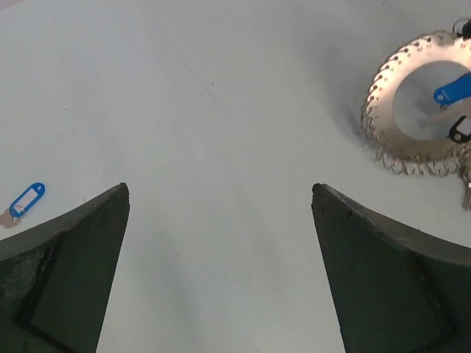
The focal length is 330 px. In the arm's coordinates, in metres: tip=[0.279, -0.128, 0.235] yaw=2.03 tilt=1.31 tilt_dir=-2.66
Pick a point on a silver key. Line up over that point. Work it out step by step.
Silver key: pixel (5, 220)
Where the gripper would land: (241, 257)
Gap right in the image ≈ -0.284 m
Gap up in the image ≈ 0.048 m
Image right, in the arm's axes = (cos(yaw), sin(yaw)) = (cos(2.03), sin(2.03)) = (-0.443, 0.896)
Image up, in the arm's axes = (-sin(yaw), cos(yaw)) = (-0.896, -0.443)
Move = gap right * image right + gap up * image up = -0.284 * (-0.443, 0.896) + 0.048 * (-0.896, -0.443) = (0.083, -0.276) m
New position = tip + move = (0.279, -0.128) + (0.083, -0.276) = (0.362, -0.404) m
Length of the move = sqrt(0.083^2 + (-0.276)^2) = 0.288 m
Already lined up (within 0.02 m)? 0.288 >= 0.02, so no
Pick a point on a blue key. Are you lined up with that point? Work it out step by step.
Blue key: pixel (469, 83)
Where the gripper would land: (241, 257)
Gap right in the image ≈ 0.235 m
Gap up in the image ≈ 0.150 m
Image right, in the arm's axes = (cos(yaw), sin(yaw)) = (cos(2.03), sin(2.03)) = (-0.443, 0.896)
Image up, in the arm's axes = (-sin(yaw), cos(yaw)) = (-0.896, -0.443)
Move = gap right * image right + gap up * image up = 0.235 * (-0.443, 0.896) + 0.150 * (-0.896, -0.443) = (-0.239, 0.144) m
New position = tip + move = (0.279, -0.128) + (-0.239, 0.144) = (0.040, 0.016) m
Length of the move = sqrt((-0.239)^2 + 0.144^2) = 0.279 m
Lined up (within 0.02 m)? 0.279 >= 0.02, so no
